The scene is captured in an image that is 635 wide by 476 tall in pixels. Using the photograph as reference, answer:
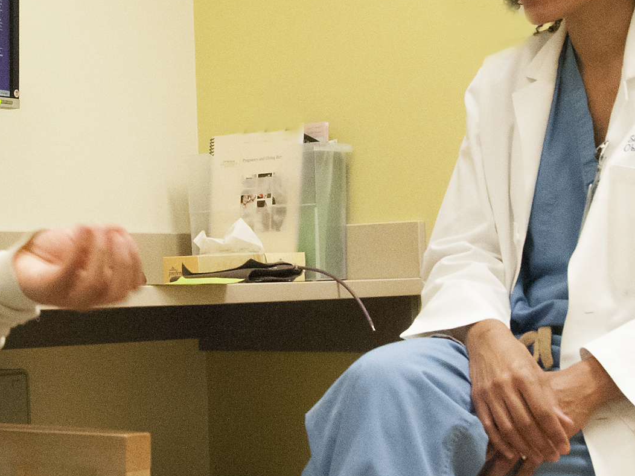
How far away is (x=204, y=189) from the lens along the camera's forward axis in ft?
8.67

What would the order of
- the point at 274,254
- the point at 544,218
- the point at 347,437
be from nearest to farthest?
the point at 347,437, the point at 544,218, the point at 274,254

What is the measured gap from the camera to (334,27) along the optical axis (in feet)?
8.47

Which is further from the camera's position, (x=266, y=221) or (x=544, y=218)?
(x=266, y=221)

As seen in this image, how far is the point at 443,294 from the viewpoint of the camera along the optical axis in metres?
1.72

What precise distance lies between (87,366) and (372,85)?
838 mm

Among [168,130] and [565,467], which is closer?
[565,467]

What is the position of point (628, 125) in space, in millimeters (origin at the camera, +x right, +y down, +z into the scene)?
(425, -158, 1743)

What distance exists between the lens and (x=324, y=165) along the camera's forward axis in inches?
98.0

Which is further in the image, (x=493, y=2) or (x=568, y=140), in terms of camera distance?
(x=493, y=2)

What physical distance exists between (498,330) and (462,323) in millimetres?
59

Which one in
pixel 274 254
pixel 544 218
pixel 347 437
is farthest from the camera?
pixel 274 254

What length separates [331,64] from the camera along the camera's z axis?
2.59 metres

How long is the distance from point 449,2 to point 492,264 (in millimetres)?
807

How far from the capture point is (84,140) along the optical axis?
98.7 inches

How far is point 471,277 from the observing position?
175 centimetres

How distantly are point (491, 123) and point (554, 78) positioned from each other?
112mm

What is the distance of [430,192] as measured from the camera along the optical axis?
7.98 ft

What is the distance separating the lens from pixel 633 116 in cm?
174

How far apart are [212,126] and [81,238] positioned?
174cm

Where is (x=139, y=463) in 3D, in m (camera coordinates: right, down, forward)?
(-0.17, 0.22, 1.15)

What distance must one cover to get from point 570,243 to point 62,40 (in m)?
1.21

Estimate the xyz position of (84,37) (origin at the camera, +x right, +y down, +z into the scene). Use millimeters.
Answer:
(-497, -429, 2519)
